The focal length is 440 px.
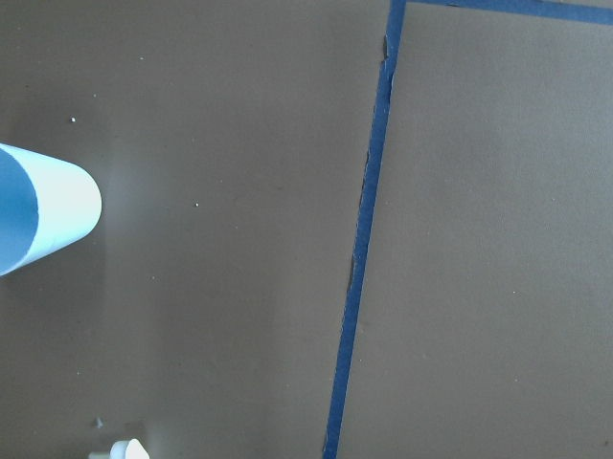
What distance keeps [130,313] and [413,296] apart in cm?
20.6

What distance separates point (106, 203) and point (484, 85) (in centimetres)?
27.4

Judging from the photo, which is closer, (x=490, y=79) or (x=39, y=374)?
(x=490, y=79)

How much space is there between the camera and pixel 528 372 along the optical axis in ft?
1.02

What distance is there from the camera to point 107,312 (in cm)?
32.7

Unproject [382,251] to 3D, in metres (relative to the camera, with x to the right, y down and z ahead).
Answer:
(0.052, 0.016, 0.309)

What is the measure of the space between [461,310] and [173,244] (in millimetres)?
209

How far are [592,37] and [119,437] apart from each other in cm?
43.7

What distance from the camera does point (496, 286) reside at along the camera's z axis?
1.007ft

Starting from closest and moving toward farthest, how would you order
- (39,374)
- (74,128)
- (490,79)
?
(490,79)
(74,128)
(39,374)

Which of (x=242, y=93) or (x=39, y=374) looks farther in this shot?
(x=39, y=374)

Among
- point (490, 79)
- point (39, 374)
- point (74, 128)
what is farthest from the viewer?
point (39, 374)

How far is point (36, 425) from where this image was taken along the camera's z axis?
1.119 ft

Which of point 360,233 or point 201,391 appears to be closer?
point 360,233

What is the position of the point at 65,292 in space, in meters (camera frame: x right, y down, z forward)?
(-0.179, 0.048, 0.328)

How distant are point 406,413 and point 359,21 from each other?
27.6 centimetres

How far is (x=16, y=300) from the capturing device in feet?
1.09

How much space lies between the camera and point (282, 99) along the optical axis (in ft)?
0.99

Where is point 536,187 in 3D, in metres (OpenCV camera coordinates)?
(0.154, -0.027, 0.298)

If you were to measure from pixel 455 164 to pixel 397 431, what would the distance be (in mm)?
196

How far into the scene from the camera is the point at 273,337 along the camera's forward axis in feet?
1.05

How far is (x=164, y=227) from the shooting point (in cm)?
31.8

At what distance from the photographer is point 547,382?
1.023 feet
